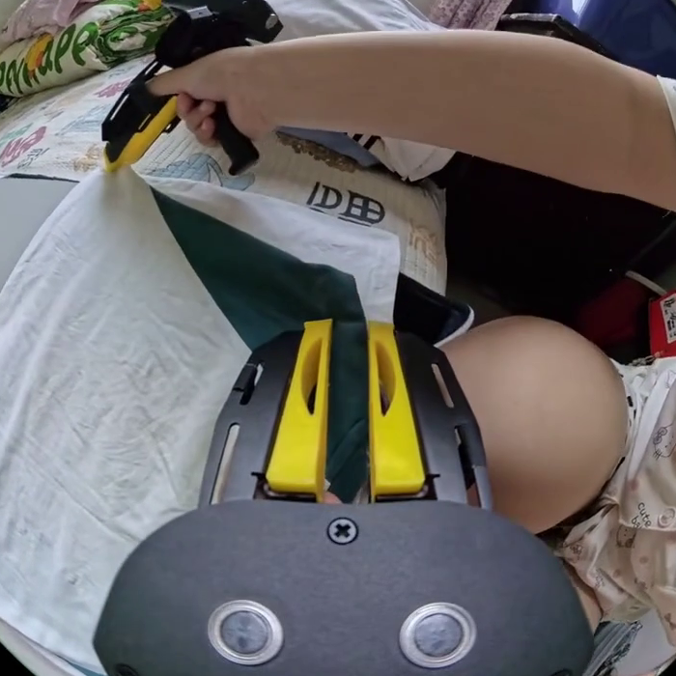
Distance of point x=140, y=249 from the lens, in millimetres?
About 228mm from the camera.
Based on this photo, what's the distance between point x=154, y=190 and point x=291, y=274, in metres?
0.218m or so.
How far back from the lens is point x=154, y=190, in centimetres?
25.8cm or so.
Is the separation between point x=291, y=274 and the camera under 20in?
Yep.
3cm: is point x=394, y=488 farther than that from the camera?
Yep.
